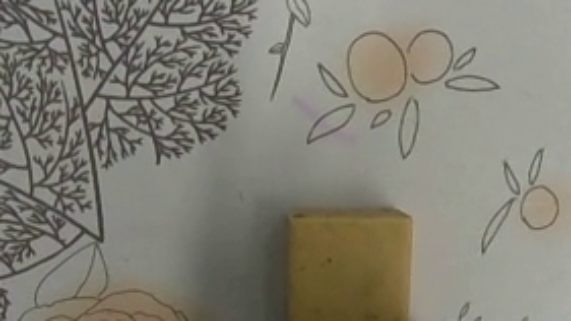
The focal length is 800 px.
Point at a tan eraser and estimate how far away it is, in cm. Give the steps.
Location: (350, 257)
Opposite edges: (287, 300), (409, 300)
Span in the image = 409 − 287 = 122 px
True span ≈ 2.2 cm
Distance from the camera = focal length × true span / span in the image = 800 × 2.2 / 122 = 14.4 cm
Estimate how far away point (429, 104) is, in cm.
14.9
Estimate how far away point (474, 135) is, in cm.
15.2
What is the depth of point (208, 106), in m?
0.144
